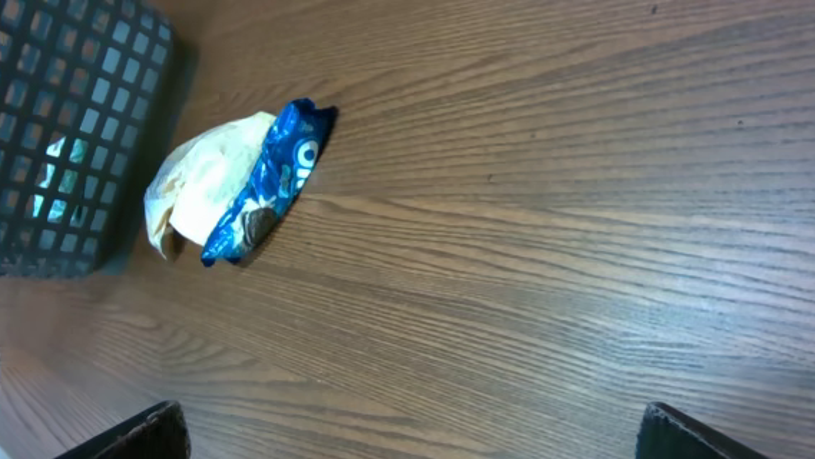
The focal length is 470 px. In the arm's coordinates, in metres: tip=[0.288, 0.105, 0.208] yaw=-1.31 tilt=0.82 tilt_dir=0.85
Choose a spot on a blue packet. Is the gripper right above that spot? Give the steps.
Blue packet: pixel (297, 134)
Where the gripper would land: (599, 385)
Offset right in the image ≈ -0.236 m
Offset up in the image ≈ 0.214 m
Image right, in the arm's axes = (cos(yaw), sin(yaw)) = (cos(-1.31), sin(-1.31)) = (0.258, -0.966)
Image up, in the arm's axes = (-sin(yaw), cos(yaw)) = (0.966, 0.258)
Move = offset right × image right + offset up × image up = -0.236 × (0.258, -0.966) + 0.214 × (0.966, 0.258) = (0.146, 0.283) m
New position = tip + move = (0.288, 0.105) + (0.146, 0.283) = (0.434, 0.388) m
Distance to move = √(0.146² + 0.283²) = 0.318 m
Lined up (within 0.02 m)? 0.318 ≥ 0.02, so no
